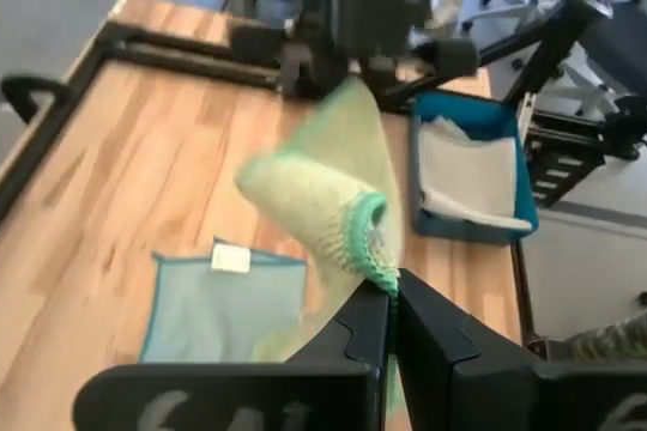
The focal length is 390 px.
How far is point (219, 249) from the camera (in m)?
0.54
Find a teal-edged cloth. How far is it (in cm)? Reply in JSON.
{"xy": [218, 310], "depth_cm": 49.9}
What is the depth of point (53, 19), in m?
1.87
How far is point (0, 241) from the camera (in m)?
0.49
